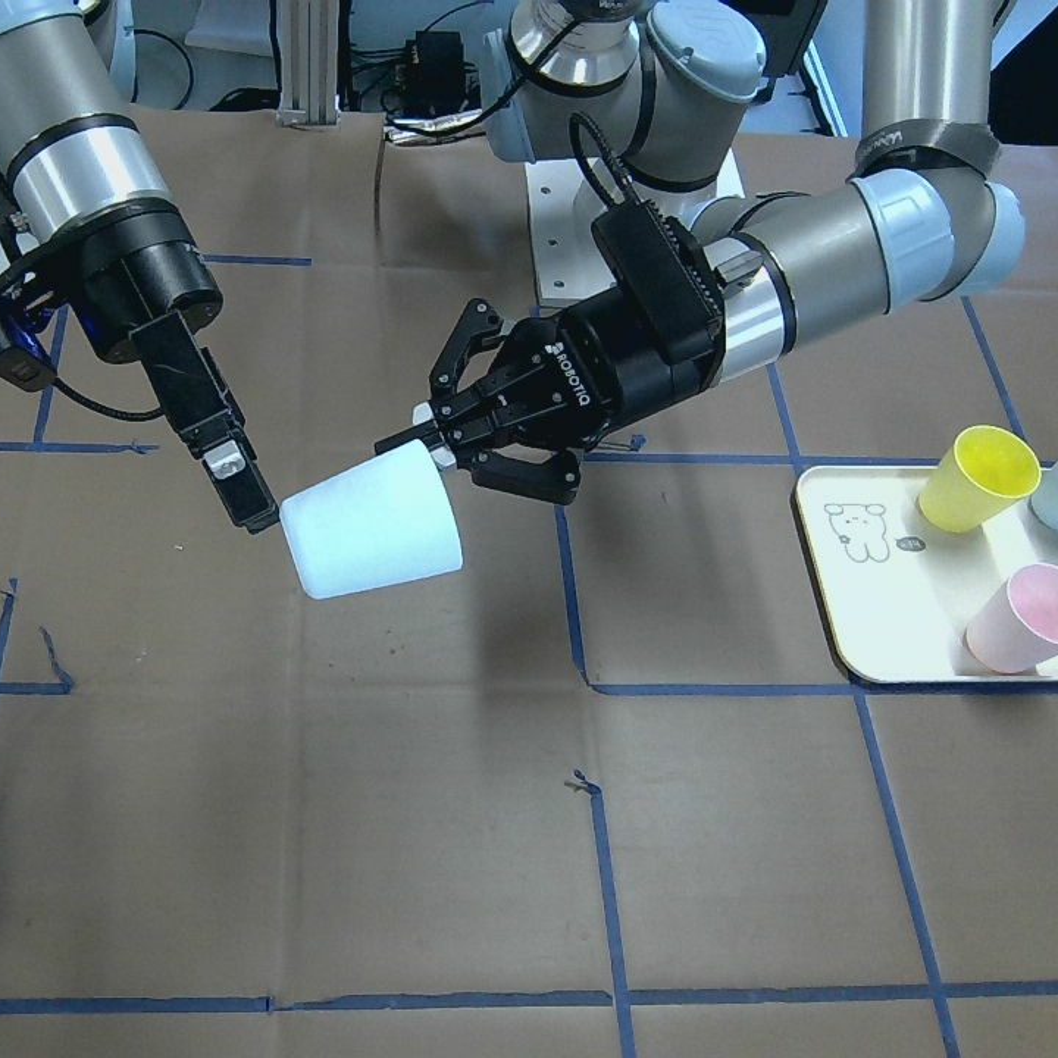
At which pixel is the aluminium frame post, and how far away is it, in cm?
(307, 28), 109.0 cm
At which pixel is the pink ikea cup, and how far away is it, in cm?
(1041, 613), 87.7 cm
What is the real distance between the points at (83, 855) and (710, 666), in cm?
53.6
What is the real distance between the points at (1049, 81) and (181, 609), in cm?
235.8
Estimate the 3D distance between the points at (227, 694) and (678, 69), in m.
0.686
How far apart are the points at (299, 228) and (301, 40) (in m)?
0.202
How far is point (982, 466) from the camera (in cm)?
94.4
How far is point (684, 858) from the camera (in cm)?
79.9
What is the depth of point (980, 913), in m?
0.793
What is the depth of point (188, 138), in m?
1.177
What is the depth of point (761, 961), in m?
0.762
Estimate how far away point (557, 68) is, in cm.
88.9
